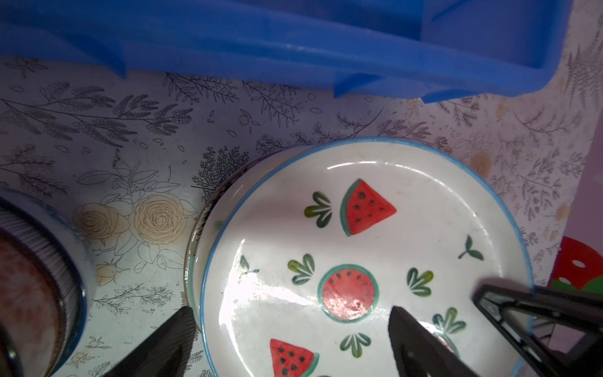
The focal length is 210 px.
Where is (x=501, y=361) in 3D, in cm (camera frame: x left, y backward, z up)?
(-14.0, -14.1, -10.2)

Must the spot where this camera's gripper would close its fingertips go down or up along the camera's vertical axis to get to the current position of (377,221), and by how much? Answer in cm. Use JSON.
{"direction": "up", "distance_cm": 3.6}

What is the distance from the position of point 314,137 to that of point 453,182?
4.34 inches

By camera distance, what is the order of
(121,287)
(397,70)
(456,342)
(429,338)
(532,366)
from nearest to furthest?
1. (429,338)
2. (397,70)
3. (532,366)
4. (456,342)
5. (121,287)

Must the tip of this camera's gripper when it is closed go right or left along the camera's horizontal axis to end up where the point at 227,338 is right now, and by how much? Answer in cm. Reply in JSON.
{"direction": "left", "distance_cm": 4.3}

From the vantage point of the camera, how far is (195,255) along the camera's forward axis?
0.151 meters

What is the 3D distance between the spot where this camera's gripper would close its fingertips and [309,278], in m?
0.050

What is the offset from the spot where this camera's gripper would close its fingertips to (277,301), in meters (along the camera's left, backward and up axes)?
(0.009, -0.049, -0.015)

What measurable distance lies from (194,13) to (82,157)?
0.141 meters

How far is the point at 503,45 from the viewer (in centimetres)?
14.4

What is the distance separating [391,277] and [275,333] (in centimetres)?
8.8

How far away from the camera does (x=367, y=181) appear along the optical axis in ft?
0.435

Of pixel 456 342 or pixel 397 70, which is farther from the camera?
pixel 456 342

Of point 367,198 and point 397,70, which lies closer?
point 397,70

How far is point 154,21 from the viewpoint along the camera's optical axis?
6.6 cm

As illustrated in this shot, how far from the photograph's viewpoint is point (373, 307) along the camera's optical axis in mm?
147

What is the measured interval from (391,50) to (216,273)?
0.144 m

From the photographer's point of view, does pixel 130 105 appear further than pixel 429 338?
Yes

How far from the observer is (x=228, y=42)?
0.075 meters

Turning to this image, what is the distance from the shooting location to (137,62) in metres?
0.128

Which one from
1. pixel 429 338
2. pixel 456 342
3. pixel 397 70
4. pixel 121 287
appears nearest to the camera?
pixel 429 338

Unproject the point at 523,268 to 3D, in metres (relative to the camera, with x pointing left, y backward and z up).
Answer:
(-0.144, -0.131, -0.041)

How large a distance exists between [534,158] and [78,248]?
497mm

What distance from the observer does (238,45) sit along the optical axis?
0.253 feet

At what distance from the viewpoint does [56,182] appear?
0.474ft

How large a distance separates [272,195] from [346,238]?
57 millimetres

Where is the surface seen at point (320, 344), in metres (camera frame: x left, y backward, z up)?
(-0.020, -0.149, -0.097)
